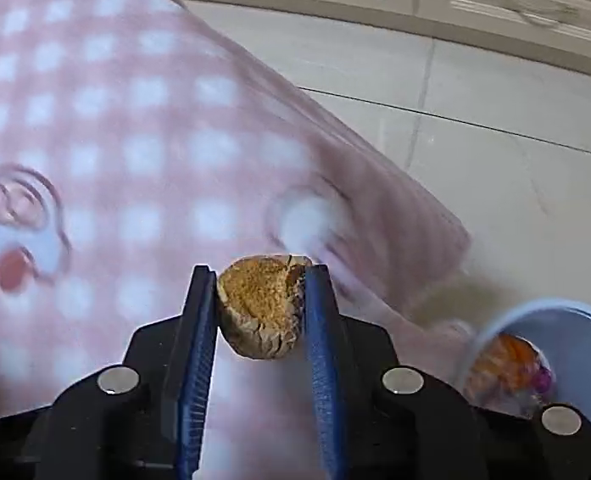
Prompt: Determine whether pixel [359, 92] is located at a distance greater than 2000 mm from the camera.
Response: No

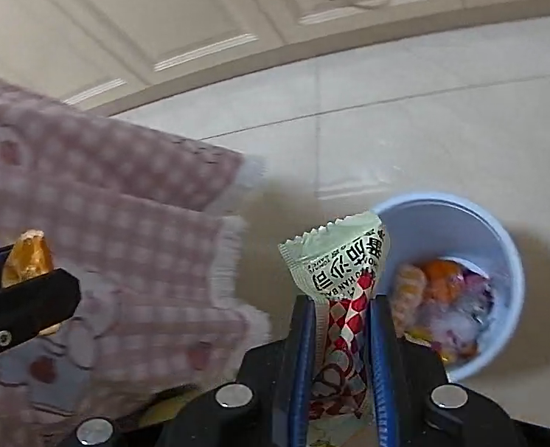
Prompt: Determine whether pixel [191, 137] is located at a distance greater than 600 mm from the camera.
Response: Yes

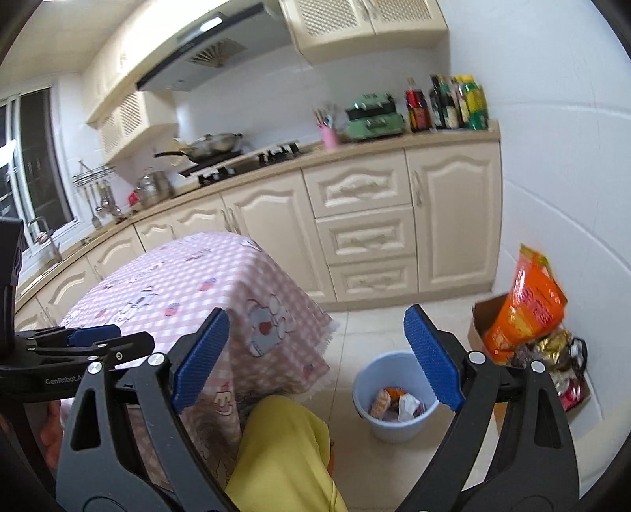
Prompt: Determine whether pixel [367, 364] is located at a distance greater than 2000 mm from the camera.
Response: No

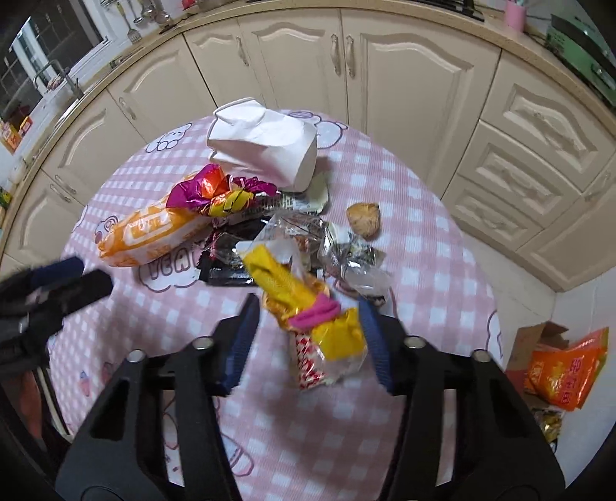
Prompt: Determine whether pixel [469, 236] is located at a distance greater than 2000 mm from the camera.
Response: No

